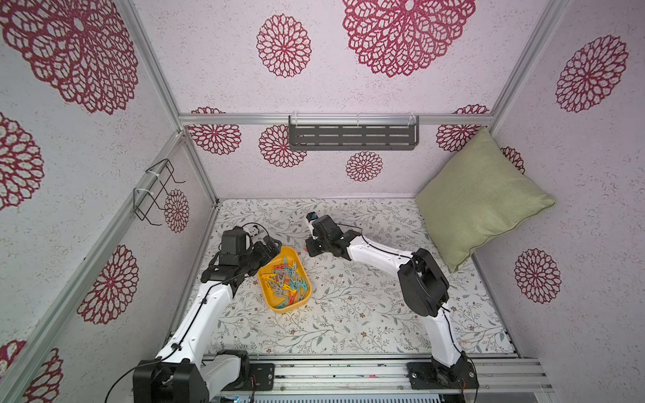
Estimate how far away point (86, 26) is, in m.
0.595
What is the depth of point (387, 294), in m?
0.934
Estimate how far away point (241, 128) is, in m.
0.992
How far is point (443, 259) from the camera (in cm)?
102.0
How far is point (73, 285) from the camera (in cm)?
54.7
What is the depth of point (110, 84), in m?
0.662
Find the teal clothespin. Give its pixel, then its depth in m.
(294, 282), 0.940 m
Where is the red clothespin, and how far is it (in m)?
(292, 296), 0.913 m
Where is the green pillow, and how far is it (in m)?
(478, 195), 0.875 m
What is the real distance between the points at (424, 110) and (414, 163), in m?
0.250
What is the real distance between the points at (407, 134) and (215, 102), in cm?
72.3
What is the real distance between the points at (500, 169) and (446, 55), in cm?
42.0
